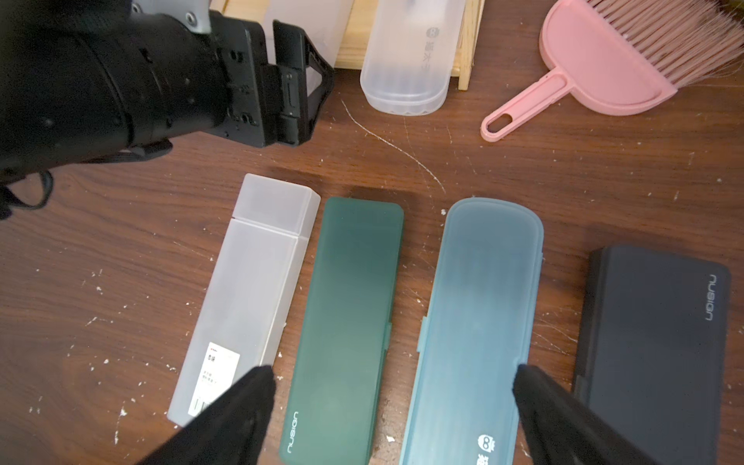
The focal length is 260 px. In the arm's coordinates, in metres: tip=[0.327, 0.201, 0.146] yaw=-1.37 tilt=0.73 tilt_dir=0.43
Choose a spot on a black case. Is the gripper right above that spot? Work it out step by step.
Black case: at (652, 336)
Where the gripper would land: (413, 338)
Offset right in the image ≈ 0.159 m
Offset up in the image ≈ 0.008 m
Image right, in the arm's axes = (cos(yaw), sin(yaw)) = (cos(-1.37), sin(-1.37)) = (0.199, -0.980)
Image up, in the arm's axes = (-sin(yaw), cos(yaw)) = (0.980, 0.199)
Move = offset right × image right + offset up × image up = 0.159 × (0.199, -0.980) + 0.008 × (0.980, 0.199) = (0.039, -0.154) m
Goal = tip + move = (0.327, 0.201) + (0.039, -0.154) = (0.366, 0.047) m
Length of the move = √(0.039² + (-0.154)²) = 0.159 m
Lined up (within 0.02 m)? 0.159 ≥ 0.02, so no
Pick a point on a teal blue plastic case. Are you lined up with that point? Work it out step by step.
Teal blue plastic case: at (476, 325)
Where the gripper would land: (413, 338)
Offset right in the image ≈ 0.049 m
Offset up in the image ≈ 0.012 m
Image right, in the arm's axes = (cos(yaw), sin(yaw)) = (cos(-1.37), sin(-1.37)) = (0.199, -0.980)
Image up, in the arm's axes = (-sin(yaw), cos(yaw)) = (0.980, 0.199)
Move = offset right × image right + offset up × image up = 0.049 × (0.199, -0.980) + 0.012 × (0.980, 0.199) = (0.022, -0.046) m
Goal = tip + move = (0.327, 0.201) + (0.022, -0.046) = (0.349, 0.155) m
Length of the move = √(0.022² + (-0.046)²) = 0.051 m
Lined up (within 0.02 m)? 0.051 ≥ 0.02, so no
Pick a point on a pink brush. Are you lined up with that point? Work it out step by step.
Pink brush: at (621, 50)
Where the gripper would land: (413, 338)
Offset right in the image ≈ 0.185 m
Offset up in the image ≈ 0.226 m
Image right, in the arm's axes = (cos(yaw), sin(yaw)) = (cos(-1.37), sin(-1.37)) = (0.199, -0.980)
Image up, in the arm's axes = (-sin(yaw), cos(yaw)) = (0.980, 0.199)
Move = offset right × image right + offset up × image up = 0.185 × (0.199, -0.980) + 0.226 × (0.980, 0.199) = (0.258, -0.136) m
Goal = tip + move = (0.327, 0.201) + (0.258, -0.136) = (0.585, 0.065) m
Length of the move = √(0.258² + (-0.136)²) = 0.292 m
Lined up (within 0.02 m)? 0.292 ≥ 0.02, so no
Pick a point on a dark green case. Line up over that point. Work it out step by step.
Dark green case: at (331, 407)
Where the gripper would land: (413, 338)
Offset right in the image ≈ -0.063 m
Offset up in the image ≈ -0.046 m
Image right, in the arm's axes = (cos(yaw), sin(yaw)) = (cos(-1.37), sin(-1.37)) = (0.199, -0.980)
Image up, in the arm's axes = (-sin(yaw), cos(yaw)) = (0.980, 0.199)
Move = offset right × image right + offset up × image up = -0.063 × (0.199, -0.980) + (-0.046) × (0.980, 0.199) = (-0.058, 0.053) m
Goal = tip + move = (0.327, 0.201) + (-0.058, 0.053) = (0.269, 0.254) m
Length of the move = √((-0.058)² + 0.053²) = 0.079 m
Already lined up (within 0.02 m)? 0.079 ≥ 0.02, so no
